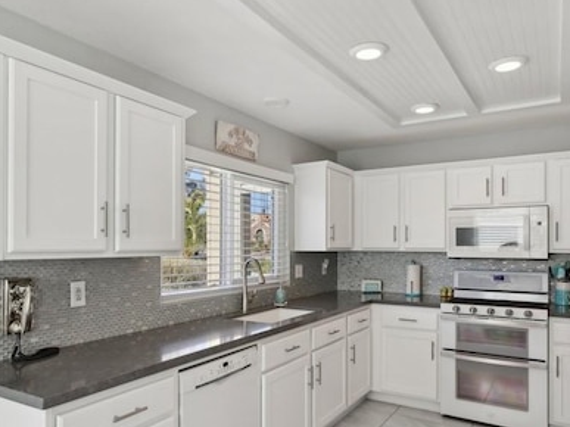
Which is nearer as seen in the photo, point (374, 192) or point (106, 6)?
point (106, 6)

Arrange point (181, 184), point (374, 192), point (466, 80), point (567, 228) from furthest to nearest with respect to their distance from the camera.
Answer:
point (374, 192) > point (567, 228) > point (466, 80) > point (181, 184)

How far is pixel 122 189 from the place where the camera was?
2.10 m

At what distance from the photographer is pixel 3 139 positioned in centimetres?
168

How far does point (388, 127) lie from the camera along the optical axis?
156 inches

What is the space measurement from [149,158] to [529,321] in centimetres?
290

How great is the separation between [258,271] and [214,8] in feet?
6.62

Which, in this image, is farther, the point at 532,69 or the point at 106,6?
the point at 532,69

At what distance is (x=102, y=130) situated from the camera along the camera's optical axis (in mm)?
2007

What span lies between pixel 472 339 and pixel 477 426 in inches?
26.4

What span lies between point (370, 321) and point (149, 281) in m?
2.09

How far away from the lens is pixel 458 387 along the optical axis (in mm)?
3458

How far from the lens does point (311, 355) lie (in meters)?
2.95

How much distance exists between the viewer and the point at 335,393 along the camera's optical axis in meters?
3.23

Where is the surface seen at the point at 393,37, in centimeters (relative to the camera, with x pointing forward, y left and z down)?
(232, -55, -88)

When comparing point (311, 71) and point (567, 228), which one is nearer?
point (311, 71)

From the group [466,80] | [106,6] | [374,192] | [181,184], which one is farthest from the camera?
[374,192]

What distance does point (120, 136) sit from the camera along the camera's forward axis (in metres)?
2.09

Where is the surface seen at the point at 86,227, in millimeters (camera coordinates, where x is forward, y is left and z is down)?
(1929, 859, 65)

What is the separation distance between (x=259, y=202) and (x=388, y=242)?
1.38 meters

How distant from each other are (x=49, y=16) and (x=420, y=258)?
357 centimetres

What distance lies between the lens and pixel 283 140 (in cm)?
403

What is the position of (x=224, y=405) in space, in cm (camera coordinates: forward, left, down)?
(216, 30, 96)
